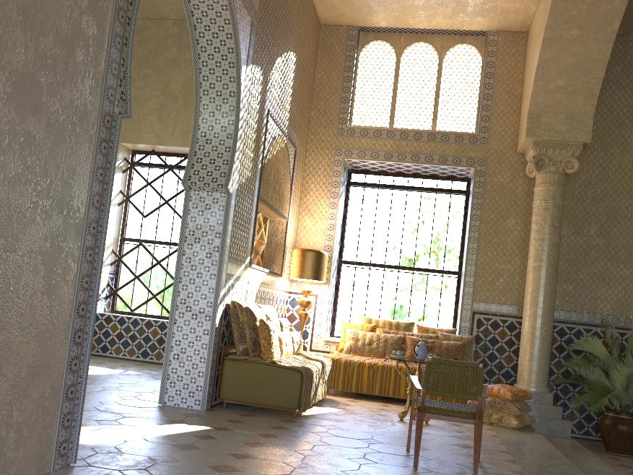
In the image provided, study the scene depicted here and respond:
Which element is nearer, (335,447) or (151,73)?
(335,447)

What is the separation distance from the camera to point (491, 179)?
535 inches

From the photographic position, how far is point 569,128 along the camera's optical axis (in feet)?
40.6

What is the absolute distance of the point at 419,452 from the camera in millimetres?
7678

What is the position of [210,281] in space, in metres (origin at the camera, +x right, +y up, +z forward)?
(-1.51, -0.62, 9.07)

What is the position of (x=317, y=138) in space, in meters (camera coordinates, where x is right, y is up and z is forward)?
(0.03, 2.18, 14.31)

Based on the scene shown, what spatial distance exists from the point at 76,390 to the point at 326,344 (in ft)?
28.1

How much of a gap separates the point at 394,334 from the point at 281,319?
9.10ft

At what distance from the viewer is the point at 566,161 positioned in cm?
1244

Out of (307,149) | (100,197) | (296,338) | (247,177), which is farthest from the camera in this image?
(307,149)

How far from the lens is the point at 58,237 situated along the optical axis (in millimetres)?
5040

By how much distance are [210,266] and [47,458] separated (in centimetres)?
427

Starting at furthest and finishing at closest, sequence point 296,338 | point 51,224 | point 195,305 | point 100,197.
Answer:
point 296,338 → point 195,305 → point 100,197 → point 51,224

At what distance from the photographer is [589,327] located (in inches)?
507

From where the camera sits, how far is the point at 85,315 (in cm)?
551

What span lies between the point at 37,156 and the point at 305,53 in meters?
9.39

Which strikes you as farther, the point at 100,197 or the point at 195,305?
the point at 195,305

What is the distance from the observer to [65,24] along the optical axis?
4.93 m

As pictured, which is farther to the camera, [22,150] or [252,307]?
[252,307]

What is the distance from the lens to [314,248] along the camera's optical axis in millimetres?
13998

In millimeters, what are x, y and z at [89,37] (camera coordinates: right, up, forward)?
(-1840, 1616, 5280)

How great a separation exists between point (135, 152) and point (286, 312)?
5569 mm

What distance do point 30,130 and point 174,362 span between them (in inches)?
199
